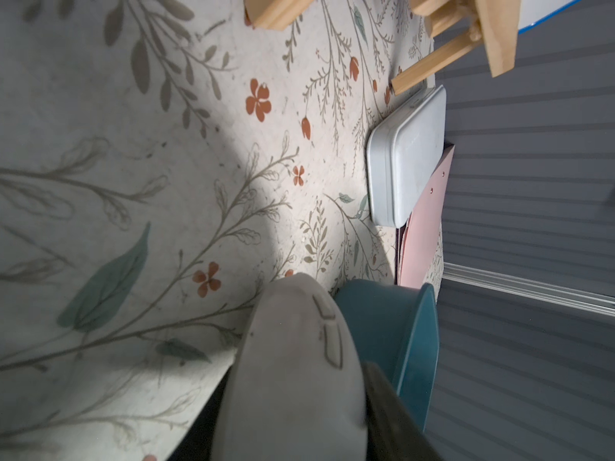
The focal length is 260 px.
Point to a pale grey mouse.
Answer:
(291, 350)

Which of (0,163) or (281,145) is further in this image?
(281,145)

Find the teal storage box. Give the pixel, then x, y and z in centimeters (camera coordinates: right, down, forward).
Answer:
[401,339], at (5.7, 6.2, 16.1)

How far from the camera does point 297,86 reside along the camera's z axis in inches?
5.54

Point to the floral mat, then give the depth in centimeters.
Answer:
[130, 159], 7.9 centimeters

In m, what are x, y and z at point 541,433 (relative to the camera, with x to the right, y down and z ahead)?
(0.559, 0.456, 0.640)

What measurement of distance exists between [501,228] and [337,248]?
25.13 inches

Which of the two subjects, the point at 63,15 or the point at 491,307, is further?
the point at 491,307

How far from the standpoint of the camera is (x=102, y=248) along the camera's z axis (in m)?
0.076

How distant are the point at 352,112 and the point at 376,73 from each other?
0.053m

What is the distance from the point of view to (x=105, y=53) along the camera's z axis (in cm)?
7.0

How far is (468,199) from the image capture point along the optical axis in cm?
62.1

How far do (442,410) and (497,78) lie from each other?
75.9 cm

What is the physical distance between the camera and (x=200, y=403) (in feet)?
0.373

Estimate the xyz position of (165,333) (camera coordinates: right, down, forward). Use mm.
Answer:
(-54, 37, 97)

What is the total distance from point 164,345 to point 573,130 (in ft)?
1.976

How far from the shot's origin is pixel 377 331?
170mm

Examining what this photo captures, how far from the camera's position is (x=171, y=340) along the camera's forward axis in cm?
9.9

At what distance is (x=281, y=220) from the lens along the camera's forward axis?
0.478 feet

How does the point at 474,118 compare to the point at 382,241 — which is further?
the point at 474,118
